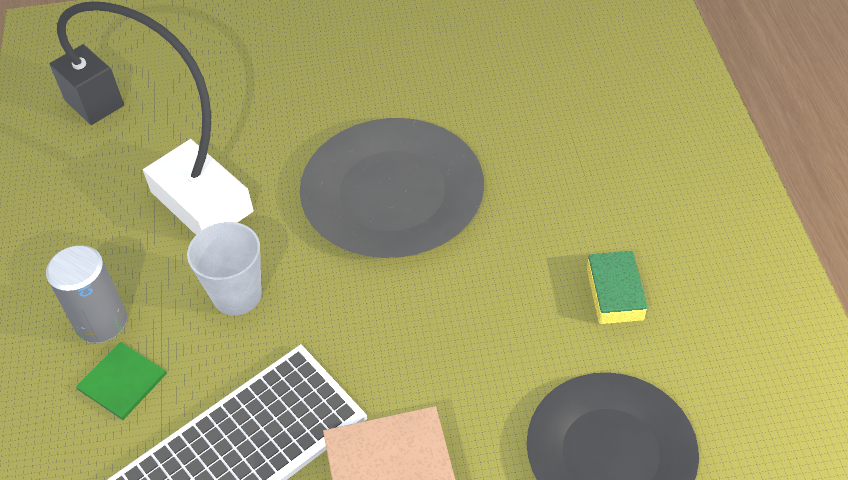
1. What's the depth of the surface at (319, 432) in this frame?
4.0 ft
2. the depth at the cup seen at (227, 259)?
4.4 ft
3. distance from camera to the tile seen at (121, 380)?
4.2 ft
4. Along the viewing direction, how far away is the can seen at (87, 293)?
4.1 ft
5. Please tell me the depth of the sponge seen at (616, 287) as seen from the camera.
4.3 ft
6. Checking: how far is the surface at (9, 388) from my camera right now?
4.2 ft
7. The surface at (206, 444) is less than 1.8 ft from camera, true?
No
